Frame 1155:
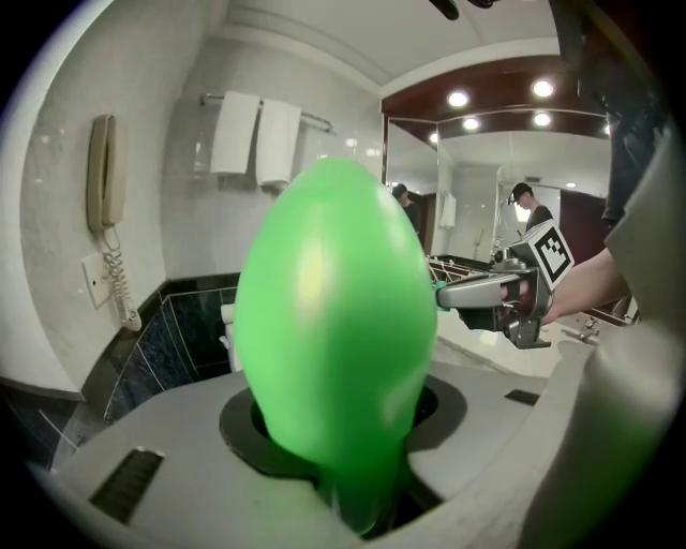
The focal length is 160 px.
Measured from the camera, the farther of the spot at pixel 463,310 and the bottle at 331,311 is the spot at pixel 463,310.
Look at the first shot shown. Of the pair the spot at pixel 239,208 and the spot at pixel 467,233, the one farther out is the spot at pixel 467,233.
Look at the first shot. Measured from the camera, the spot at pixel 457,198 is 185 centimeters away.
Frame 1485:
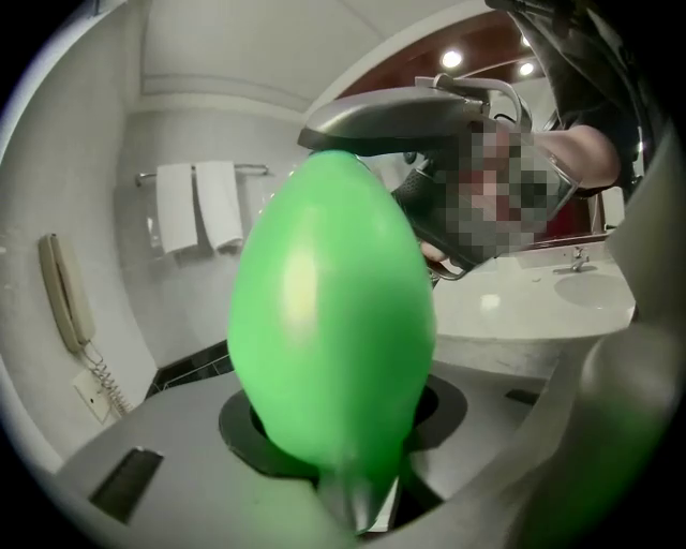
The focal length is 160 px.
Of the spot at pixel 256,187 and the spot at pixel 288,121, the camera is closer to the spot at pixel 256,187.
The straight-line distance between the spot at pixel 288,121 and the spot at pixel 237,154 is 52 centimeters.
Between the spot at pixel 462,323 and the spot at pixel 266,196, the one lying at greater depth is the spot at pixel 266,196.
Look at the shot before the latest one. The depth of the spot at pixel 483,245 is 175 centimeters.
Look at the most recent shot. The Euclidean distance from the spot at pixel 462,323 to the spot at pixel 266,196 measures 103 centimeters.
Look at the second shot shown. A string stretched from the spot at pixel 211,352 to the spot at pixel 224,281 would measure 31 centimeters.
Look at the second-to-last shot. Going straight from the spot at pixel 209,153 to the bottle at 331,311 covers 80 centimeters.
